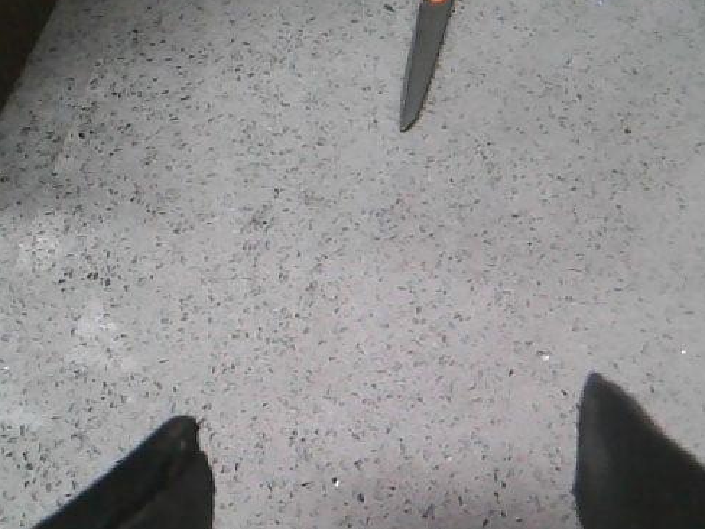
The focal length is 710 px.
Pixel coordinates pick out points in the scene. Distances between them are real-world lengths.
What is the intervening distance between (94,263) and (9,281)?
2.9cm

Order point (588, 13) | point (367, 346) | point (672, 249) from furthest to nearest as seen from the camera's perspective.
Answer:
point (588, 13) → point (672, 249) → point (367, 346)

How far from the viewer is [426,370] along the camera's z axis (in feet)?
0.843

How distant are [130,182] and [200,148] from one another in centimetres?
3.1

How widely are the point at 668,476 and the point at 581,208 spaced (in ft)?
0.725

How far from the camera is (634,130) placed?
31.6 centimetres

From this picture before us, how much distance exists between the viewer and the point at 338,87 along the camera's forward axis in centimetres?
31.8

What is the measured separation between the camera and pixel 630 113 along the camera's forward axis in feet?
1.052

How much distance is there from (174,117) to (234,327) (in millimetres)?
100

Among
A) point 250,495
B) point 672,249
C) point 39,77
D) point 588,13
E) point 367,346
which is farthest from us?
point 588,13

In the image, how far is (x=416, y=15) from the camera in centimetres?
34.2

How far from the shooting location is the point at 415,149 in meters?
0.304

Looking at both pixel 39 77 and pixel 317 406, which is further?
pixel 39 77

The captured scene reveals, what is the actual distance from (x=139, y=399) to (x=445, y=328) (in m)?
0.111

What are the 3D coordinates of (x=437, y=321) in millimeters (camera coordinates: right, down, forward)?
(32, 22, 267)

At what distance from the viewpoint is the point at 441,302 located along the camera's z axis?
27.0 cm

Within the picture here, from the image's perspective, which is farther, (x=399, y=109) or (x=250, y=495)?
(x=399, y=109)

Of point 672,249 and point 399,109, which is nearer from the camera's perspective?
point 672,249

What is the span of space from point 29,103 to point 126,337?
0.378ft

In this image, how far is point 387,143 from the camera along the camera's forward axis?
0.999ft

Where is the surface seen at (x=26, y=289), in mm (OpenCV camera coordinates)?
(-117, 9, 264)

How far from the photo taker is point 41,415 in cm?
24.3

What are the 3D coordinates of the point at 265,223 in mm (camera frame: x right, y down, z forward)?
(-34, -16, 282)
